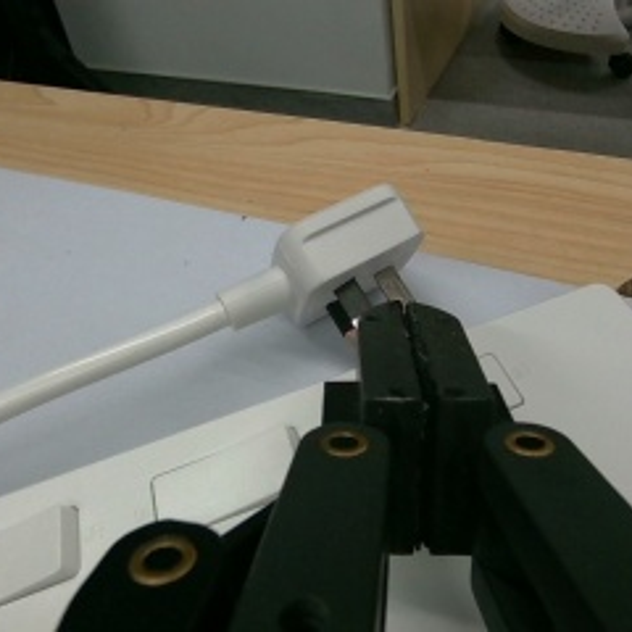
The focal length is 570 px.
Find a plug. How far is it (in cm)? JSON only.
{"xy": [356, 238], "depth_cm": 13.9}
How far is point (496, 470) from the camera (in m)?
0.066
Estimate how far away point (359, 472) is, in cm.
6.5
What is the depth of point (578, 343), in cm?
12.1
